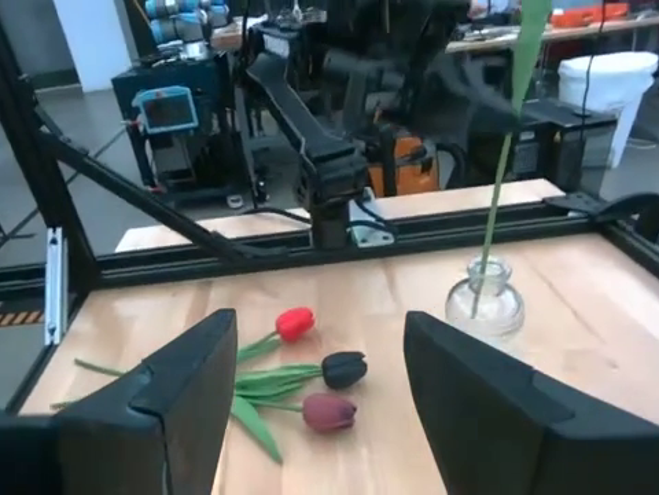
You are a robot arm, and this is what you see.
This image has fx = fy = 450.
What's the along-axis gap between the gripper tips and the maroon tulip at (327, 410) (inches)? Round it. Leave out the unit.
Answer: 9
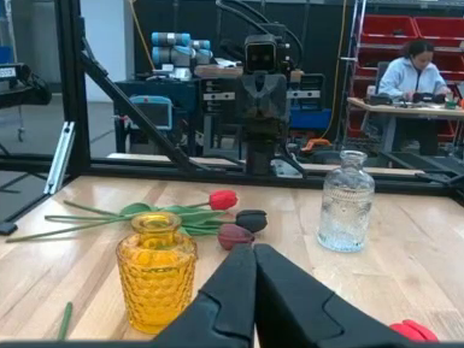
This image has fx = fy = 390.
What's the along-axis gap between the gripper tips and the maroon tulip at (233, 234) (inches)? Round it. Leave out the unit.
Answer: 14
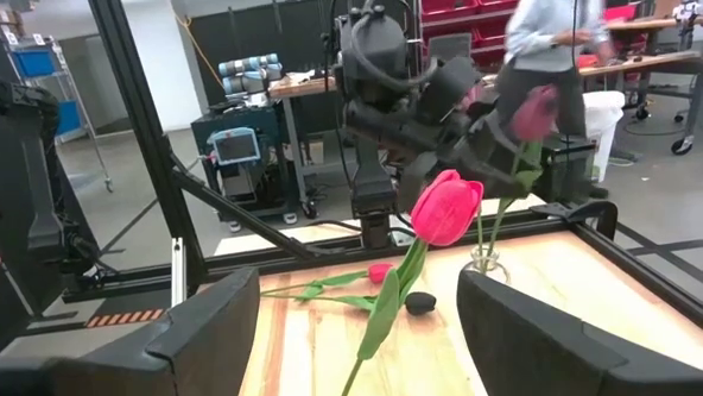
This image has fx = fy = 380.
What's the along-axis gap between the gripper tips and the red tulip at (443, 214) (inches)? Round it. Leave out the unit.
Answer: 4
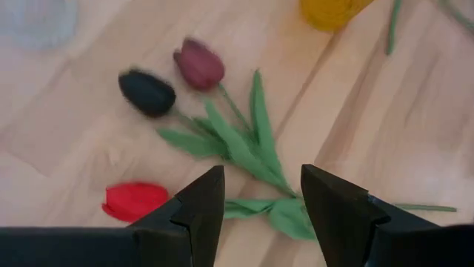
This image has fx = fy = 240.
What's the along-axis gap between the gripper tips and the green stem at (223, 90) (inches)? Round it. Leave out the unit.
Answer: 6
